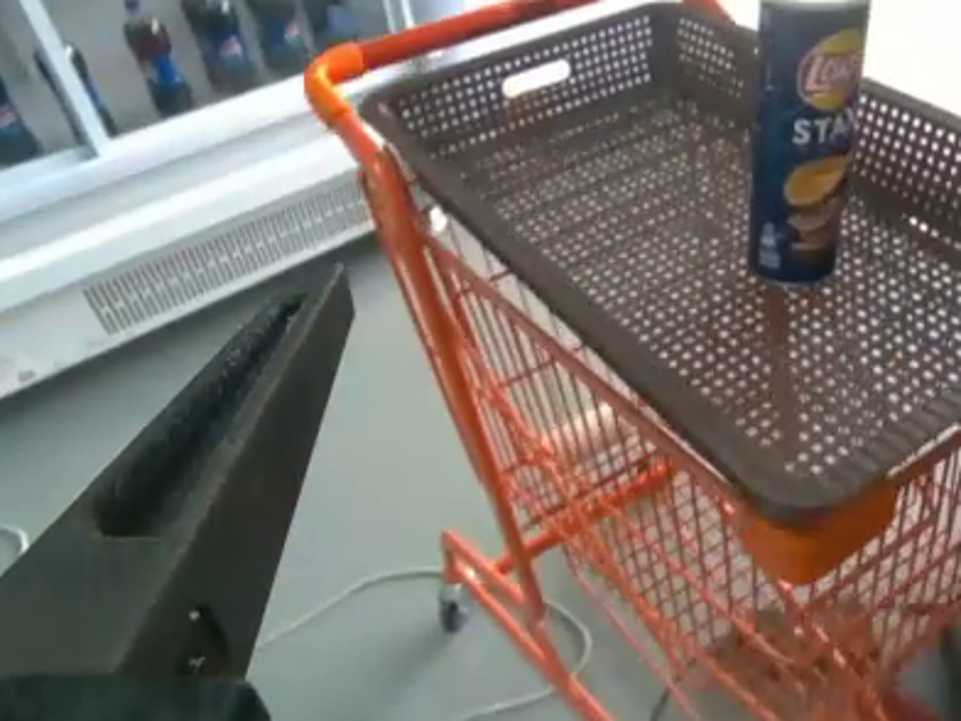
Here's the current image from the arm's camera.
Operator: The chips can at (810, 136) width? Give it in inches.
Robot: From the image, the width of the chips can at (810, 136) is estimated at 2.0in.
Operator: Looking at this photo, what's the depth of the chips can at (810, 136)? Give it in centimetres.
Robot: Along the camera's viewing axis, the chips can at (810, 136) is 39.2cm out.
